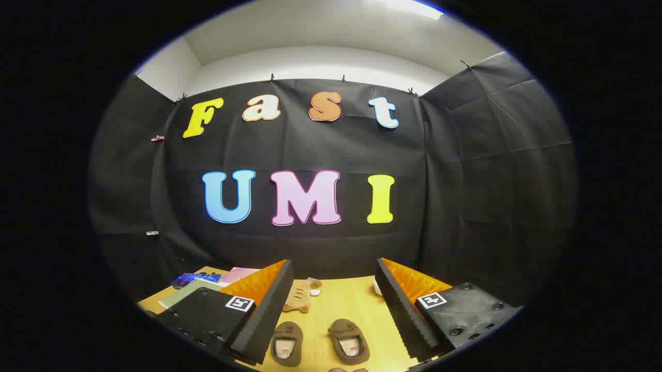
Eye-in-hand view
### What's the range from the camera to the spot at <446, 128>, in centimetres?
77 centimetres.

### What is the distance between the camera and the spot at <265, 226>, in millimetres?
817 millimetres.

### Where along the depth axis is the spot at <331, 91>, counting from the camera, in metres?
0.89 metres.

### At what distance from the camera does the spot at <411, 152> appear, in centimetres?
94 centimetres.

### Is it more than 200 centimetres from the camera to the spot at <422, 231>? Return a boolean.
False

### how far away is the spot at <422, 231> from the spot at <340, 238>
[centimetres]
53 centimetres.

